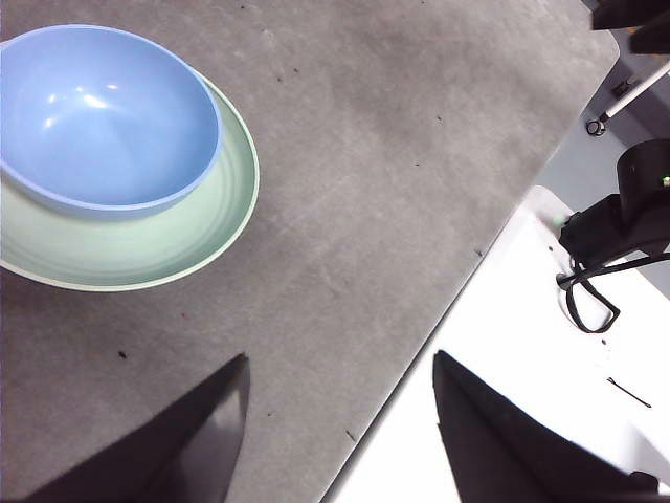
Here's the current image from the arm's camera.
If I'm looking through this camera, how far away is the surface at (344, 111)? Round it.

46 cm.

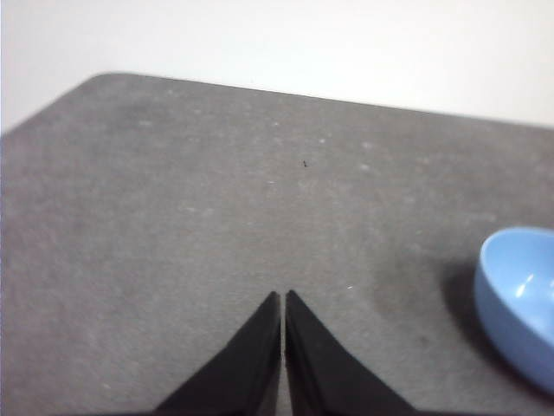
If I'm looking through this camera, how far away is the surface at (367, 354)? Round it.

25 cm.

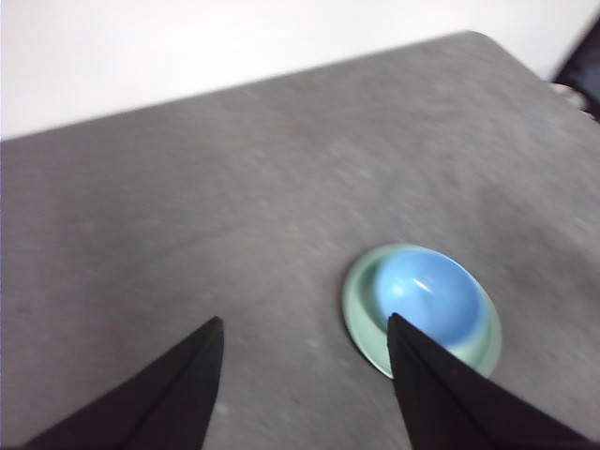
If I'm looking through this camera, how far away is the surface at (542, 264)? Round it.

66 cm.

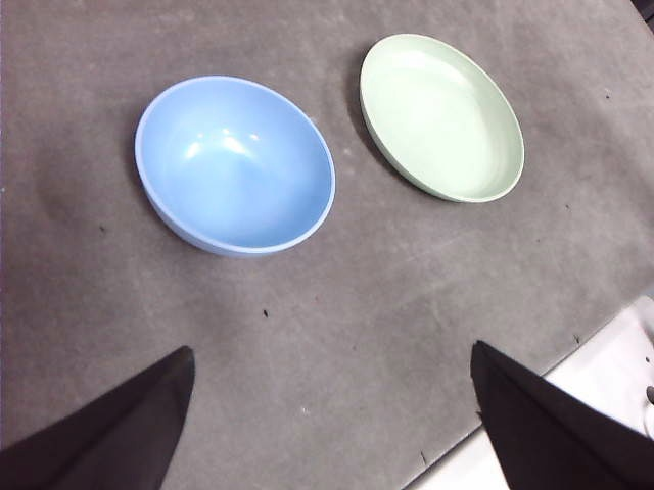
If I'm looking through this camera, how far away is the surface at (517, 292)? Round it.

46 cm.

